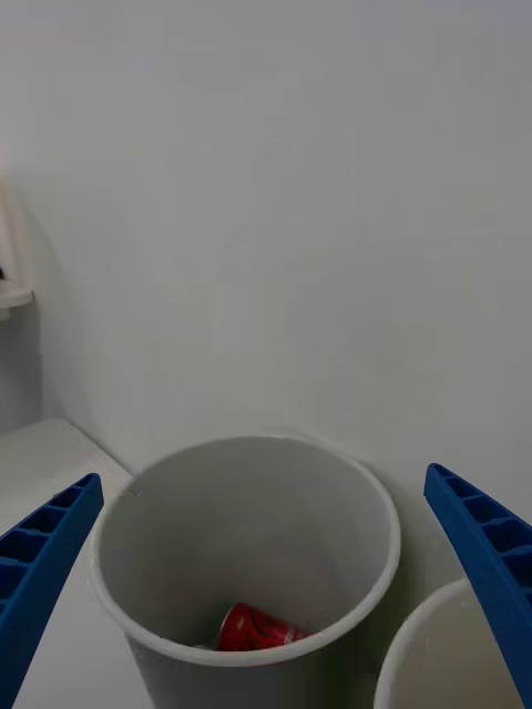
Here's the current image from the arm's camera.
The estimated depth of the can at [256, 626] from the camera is 40 centimeters.
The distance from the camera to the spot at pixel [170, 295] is 49 centimeters.
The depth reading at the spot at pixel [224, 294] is 42 centimeters.
